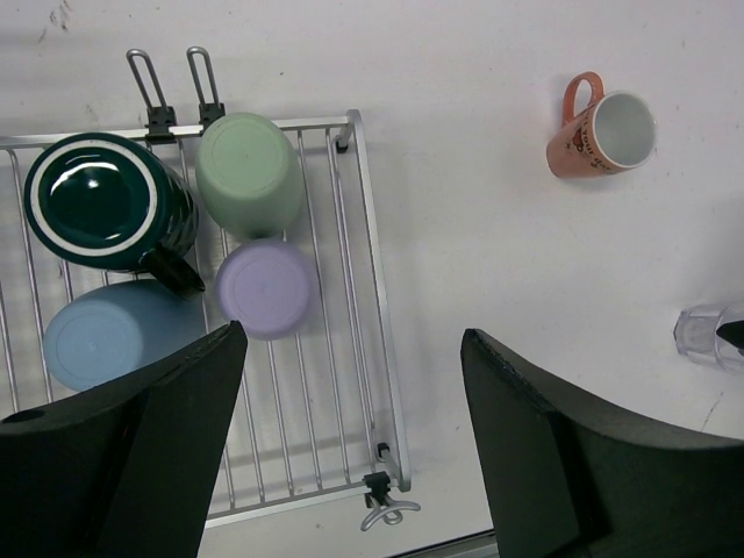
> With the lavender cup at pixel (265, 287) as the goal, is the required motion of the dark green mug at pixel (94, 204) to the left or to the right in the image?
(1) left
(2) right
(2) right
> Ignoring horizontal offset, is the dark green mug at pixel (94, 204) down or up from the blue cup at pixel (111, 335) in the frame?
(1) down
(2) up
(2) up
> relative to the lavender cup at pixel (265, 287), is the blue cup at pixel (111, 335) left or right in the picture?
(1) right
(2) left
(2) left
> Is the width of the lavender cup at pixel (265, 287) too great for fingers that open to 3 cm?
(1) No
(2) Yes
(2) Yes
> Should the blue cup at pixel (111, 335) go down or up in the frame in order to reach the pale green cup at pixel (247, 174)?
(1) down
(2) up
(2) up
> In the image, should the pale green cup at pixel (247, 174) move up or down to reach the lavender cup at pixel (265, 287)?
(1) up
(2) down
(2) down
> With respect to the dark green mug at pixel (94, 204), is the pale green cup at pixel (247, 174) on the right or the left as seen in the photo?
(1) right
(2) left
(1) right
